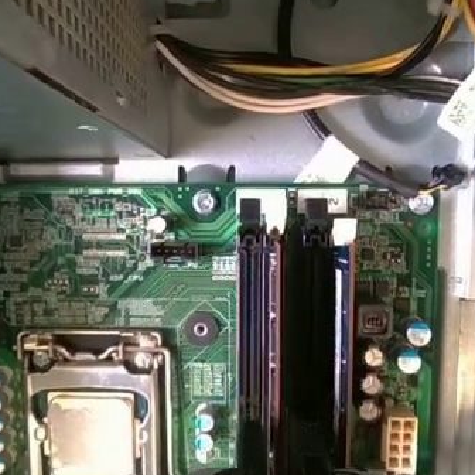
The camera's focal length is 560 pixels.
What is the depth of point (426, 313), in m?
0.19
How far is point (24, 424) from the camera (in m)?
0.20
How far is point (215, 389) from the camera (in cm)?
19.6
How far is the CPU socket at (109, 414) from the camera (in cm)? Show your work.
Actual size ≈ 4.9 cm
Opposite edges: (29, 422), (168, 409)
Size in pixels = sqrt((168 - 29)^2 + (422 - 409)^2) = 140 px
Distance from the camera = focal length * actual size / size in pixels = 560 * 4.9 / 140 = 19.6 cm
